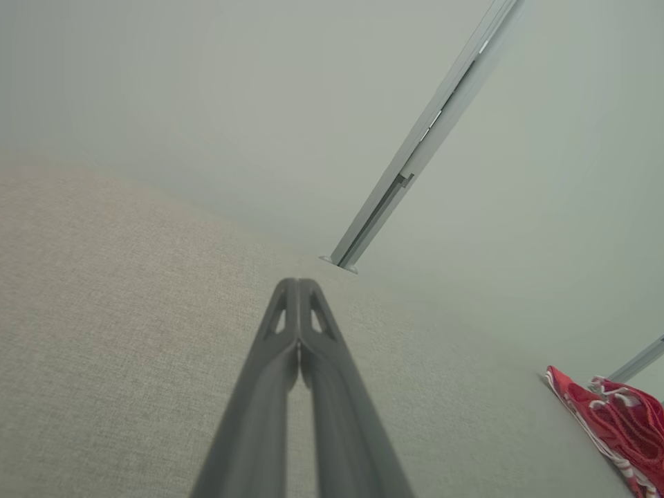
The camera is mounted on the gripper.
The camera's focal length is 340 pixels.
[request] please estimate depth for point (93, 101)
[reply] 0.619 m
[request] need distance point (555, 261) to point (77, 54)
[reply] 1.149 m
[request] How far does point (571, 397) lie from the point of view of this shot?
[reply] 0.489 m
[request] Now determine: point (193, 346) or point (77, 54), which is farther from the camera?
[reply] point (77, 54)
[request] Is the gap between the camera and point (482, 34) smaller than 0.3 m? Return a boolean.
[reply] false
